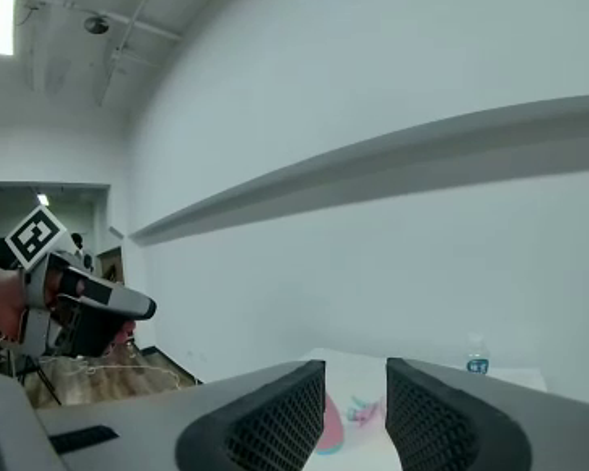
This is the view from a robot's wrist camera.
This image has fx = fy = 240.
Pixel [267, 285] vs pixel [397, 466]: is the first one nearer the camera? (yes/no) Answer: no
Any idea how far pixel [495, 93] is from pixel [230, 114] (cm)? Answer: 114.7
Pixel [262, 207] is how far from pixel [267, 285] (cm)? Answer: 39.7
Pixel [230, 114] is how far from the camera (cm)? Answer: 119.6
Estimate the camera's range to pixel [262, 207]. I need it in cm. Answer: 127.0
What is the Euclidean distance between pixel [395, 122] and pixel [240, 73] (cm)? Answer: 92.9
